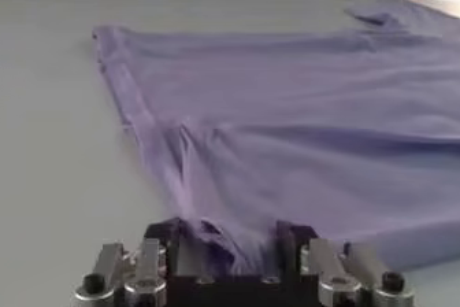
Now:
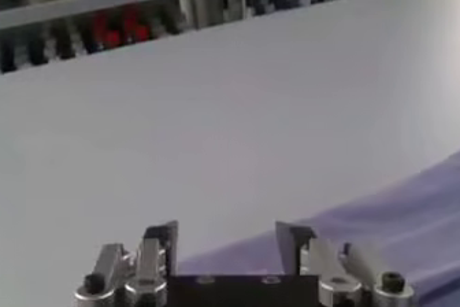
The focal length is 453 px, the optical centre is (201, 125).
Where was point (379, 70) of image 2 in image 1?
[373, 76]
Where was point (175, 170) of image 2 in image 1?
[99, 151]
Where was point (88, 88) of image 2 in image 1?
[10, 31]
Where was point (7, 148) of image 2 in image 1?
out of view
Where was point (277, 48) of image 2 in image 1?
[254, 31]
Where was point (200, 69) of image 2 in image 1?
[158, 36]
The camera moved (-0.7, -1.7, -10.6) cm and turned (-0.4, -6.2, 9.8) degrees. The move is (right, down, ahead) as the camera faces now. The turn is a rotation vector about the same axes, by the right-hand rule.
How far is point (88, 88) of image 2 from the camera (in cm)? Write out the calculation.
Same point in image 1: (10, 31)
Lens distortion: small
Corrected for the turn = (10, 31) rotated by (0.4, 6.2, -9.8) degrees = (52, 60)
Parallax in x = 52 - 88 = -36 px
Pixels from centre = 52 - 201 = -149 px
Depth = (focal length * move right - pixels from centre * move ahead) / parallax = (453 * (-0.7) - (-149) * (-10.6)) / (-36) = (-317.1 - 1579.4) / (-36) = -1896.5 / (-36) = 52.7 cm
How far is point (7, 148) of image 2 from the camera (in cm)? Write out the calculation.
Same point in image 1: out of view, so can't triangulate
Depth by eye ≈ 43.7 cm
